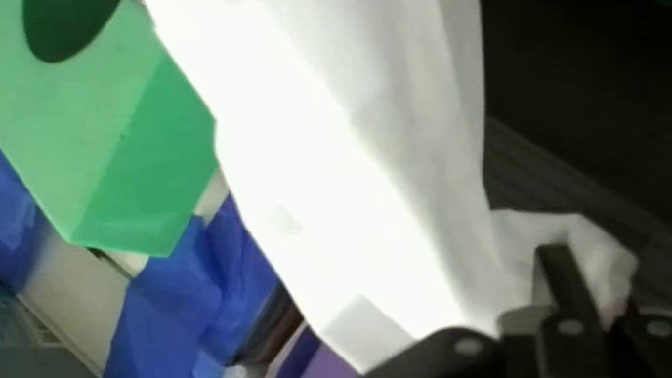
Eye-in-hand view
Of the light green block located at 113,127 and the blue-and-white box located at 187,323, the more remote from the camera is the blue-and-white box.
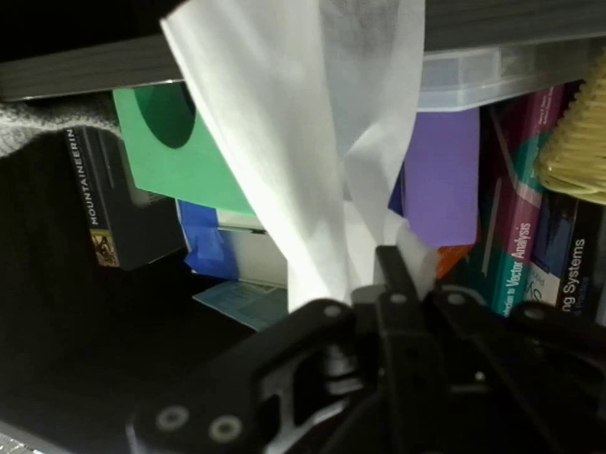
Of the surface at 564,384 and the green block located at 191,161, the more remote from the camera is the green block located at 191,161.
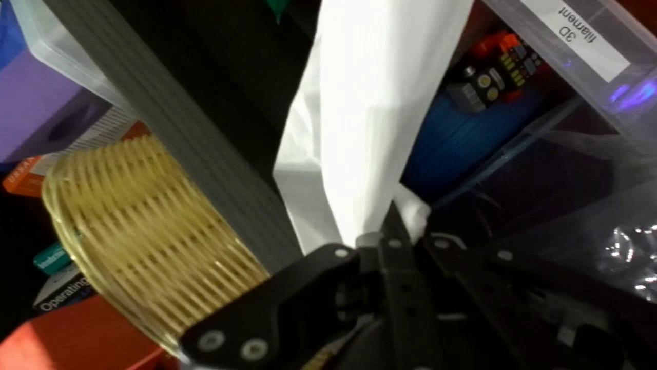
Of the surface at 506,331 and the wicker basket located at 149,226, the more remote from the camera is the wicker basket located at 149,226.
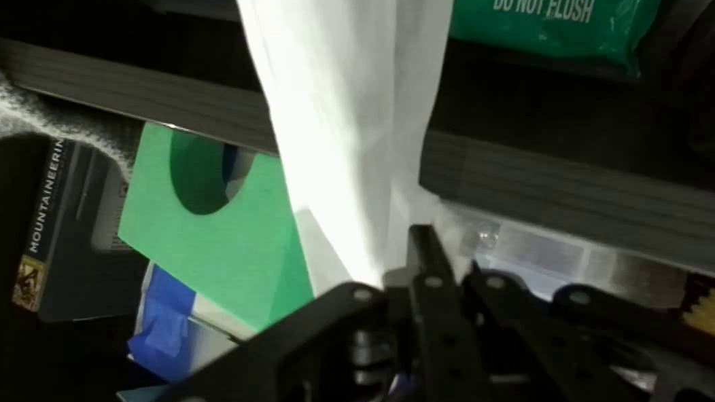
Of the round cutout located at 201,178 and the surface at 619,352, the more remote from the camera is the round cutout located at 201,178.
